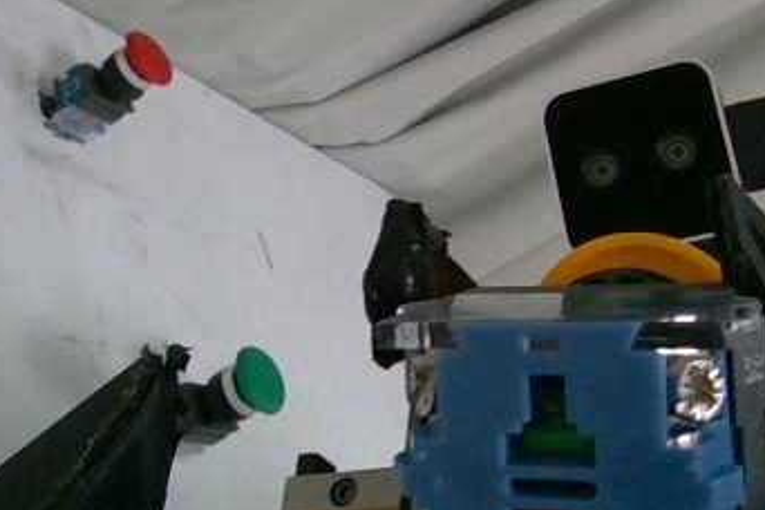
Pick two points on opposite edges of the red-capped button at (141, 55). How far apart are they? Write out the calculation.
Real size ≈ 3.5 cm
Edges: (126, 40), (168, 82)
Size in pixels = √((168 − 126)² + (82 − 40)²) = 59 px
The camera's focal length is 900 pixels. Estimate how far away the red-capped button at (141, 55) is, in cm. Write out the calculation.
Depth = focal length × real size ÷ size in pixels = 900 × 3.5 ÷ 59 = 53.4 cm
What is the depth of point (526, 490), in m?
0.10
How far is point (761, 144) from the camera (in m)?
0.22
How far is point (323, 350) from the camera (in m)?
0.72
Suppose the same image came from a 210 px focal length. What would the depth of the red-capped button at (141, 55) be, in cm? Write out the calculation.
Depth = focal length × real size ÷ size in pixels = 210 × 3.5 ÷ 59 = 12.5 cm
